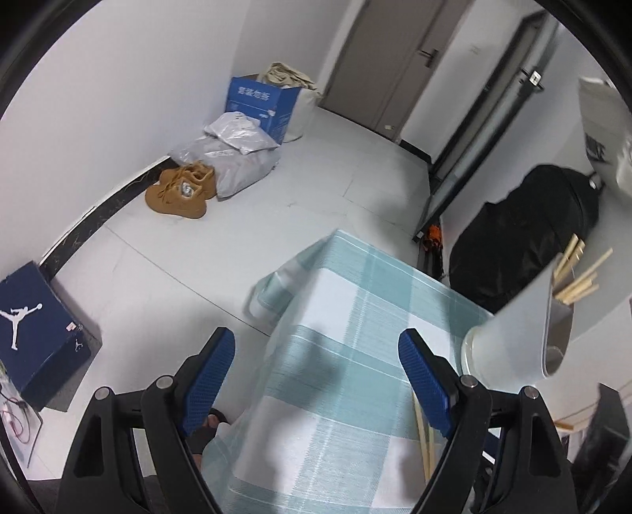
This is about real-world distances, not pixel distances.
Measured point to point, the point at (362, 298) and the point at (296, 191) are 34.4 inches apart.
The depth at the point at (422, 149) is 79.3 inches.
Between the point at (118, 193) and the point at (422, 149), the distance is 95.1 inches.
